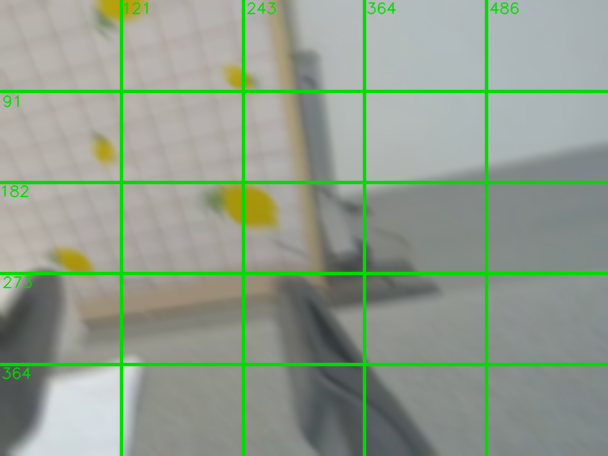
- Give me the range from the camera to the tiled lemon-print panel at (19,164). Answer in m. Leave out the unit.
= 0.82
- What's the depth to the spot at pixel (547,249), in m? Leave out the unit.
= 1.02
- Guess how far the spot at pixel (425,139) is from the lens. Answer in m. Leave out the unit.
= 1.08
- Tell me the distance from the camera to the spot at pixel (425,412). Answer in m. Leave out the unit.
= 0.35
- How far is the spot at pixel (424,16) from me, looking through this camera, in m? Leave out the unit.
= 0.96
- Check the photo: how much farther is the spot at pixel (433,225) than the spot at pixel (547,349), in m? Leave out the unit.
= 0.74
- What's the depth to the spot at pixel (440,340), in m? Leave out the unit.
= 0.40
